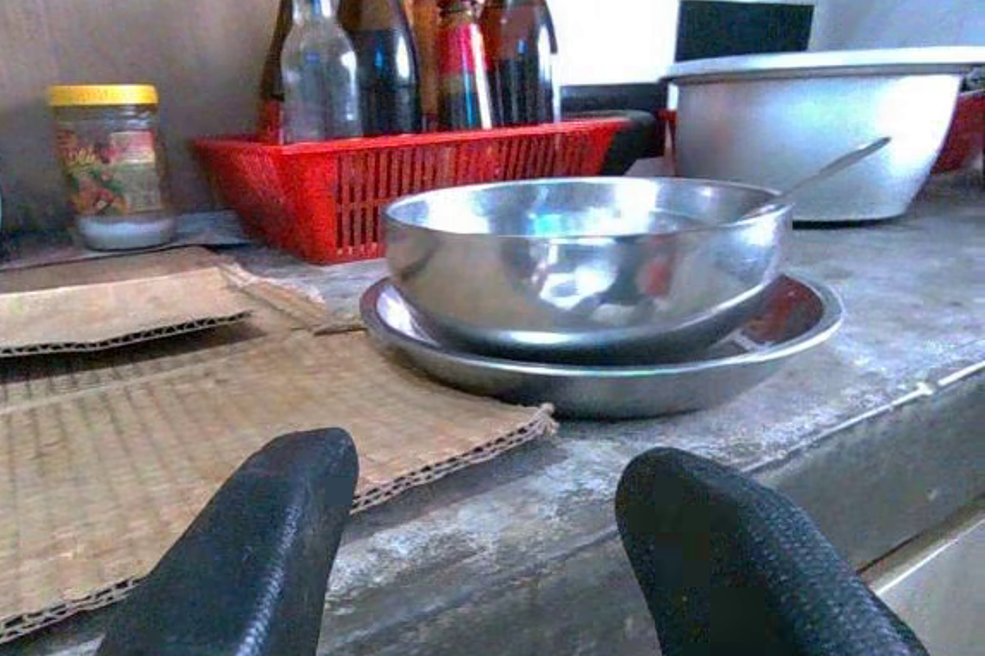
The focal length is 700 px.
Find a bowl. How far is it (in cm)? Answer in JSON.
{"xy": [600, 270], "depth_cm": 19.8}
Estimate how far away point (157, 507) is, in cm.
18.2
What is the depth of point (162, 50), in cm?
56.6
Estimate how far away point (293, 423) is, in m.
0.230
